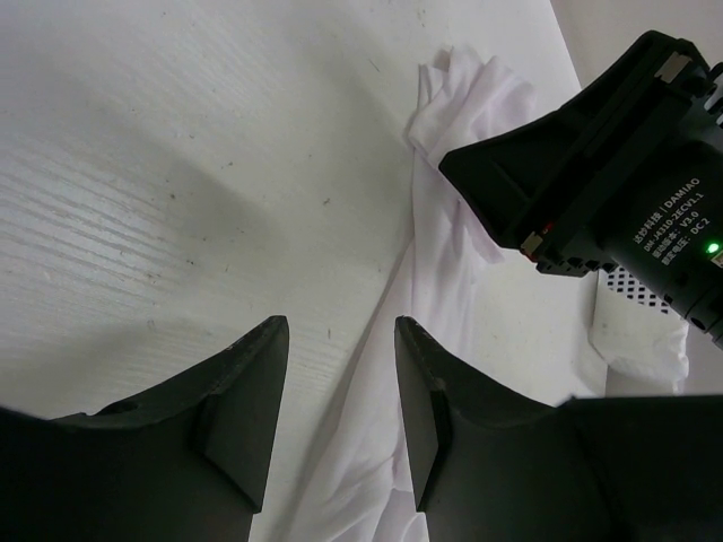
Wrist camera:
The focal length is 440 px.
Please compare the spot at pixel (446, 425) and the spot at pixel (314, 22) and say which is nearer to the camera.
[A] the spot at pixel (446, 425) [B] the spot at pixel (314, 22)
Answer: [A] the spot at pixel (446, 425)
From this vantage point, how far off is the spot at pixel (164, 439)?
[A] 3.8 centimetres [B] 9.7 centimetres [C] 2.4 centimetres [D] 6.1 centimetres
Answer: [D] 6.1 centimetres
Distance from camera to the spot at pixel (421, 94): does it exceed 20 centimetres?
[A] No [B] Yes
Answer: [B] Yes
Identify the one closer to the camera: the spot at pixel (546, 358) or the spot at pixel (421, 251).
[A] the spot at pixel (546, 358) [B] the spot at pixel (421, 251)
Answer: [B] the spot at pixel (421, 251)
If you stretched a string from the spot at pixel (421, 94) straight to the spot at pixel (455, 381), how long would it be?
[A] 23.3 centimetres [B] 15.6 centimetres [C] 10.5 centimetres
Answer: [A] 23.3 centimetres
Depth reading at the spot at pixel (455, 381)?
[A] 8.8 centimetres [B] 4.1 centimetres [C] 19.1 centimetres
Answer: [A] 8.8 centimetres
